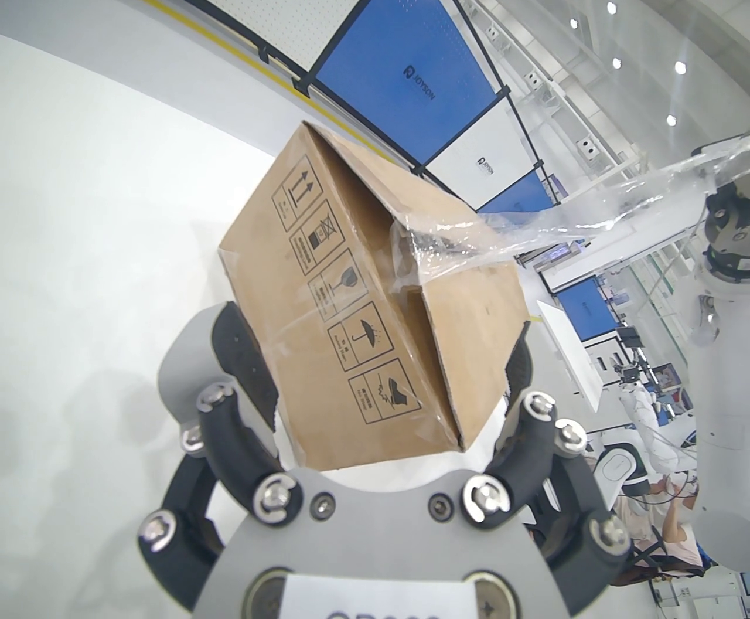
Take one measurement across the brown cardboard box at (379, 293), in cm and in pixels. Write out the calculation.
True size ≈ 21.9 cm
Edge pixels: (316, 127), (439, 451)
Apparent size = sqrt((439 - 316)^2 + (451 - 127)^2) = 347 px
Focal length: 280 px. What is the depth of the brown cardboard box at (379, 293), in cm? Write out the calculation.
Distance = focal length * true size / apparent size = 280 * 21.9 / 347 = 17.7 cm
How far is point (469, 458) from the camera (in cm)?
42.9
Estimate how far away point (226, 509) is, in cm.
19.3
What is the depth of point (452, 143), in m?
2.842
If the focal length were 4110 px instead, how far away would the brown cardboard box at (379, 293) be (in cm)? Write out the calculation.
Distance = focal length * true size / apparent size = 4110 * 21.9 / 347 = 259.4 cm
